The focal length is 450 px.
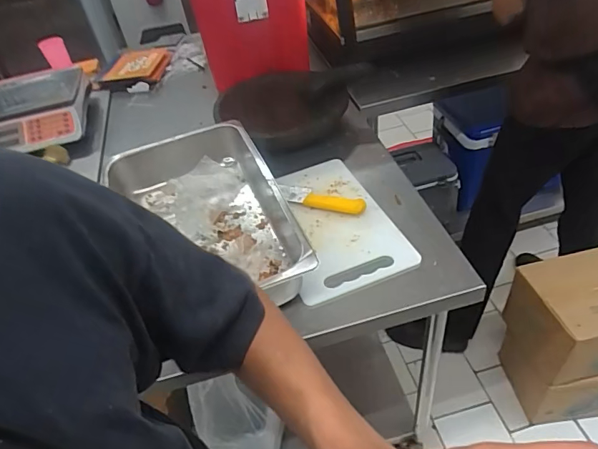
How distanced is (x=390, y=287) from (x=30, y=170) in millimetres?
644

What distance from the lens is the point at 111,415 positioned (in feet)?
0.662

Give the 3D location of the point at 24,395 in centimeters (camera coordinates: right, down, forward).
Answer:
(-10.7, 6.6, 17.6)

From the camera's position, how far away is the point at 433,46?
123.1 cm

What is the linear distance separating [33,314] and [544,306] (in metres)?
1.222

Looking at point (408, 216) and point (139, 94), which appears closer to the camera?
point (408, 216)

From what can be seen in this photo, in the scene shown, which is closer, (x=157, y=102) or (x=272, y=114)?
(x=272, y=114)

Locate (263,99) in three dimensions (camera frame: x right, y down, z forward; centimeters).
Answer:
(-8.9, -31.3, 113.1)

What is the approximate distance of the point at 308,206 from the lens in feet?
3.028

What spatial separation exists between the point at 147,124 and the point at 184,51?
11.75 inches

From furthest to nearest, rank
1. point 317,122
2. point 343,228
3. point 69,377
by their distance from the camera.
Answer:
point 317,122
point 343,228
point 69,377

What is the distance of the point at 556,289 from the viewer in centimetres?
116.5

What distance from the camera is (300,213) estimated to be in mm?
923

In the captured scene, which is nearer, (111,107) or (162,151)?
(162,151)

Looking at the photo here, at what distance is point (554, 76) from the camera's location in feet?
3.010

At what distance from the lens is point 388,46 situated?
48.92 inches

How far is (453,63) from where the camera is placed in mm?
1227

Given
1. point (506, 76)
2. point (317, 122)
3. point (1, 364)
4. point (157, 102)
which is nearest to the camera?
point (1, 364)

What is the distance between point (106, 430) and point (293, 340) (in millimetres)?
187

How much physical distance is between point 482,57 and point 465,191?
1.783 ft

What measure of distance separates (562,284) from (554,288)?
1.04 inches

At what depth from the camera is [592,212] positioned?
1290mm

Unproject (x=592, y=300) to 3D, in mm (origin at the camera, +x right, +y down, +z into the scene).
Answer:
(728, 189, 1120)
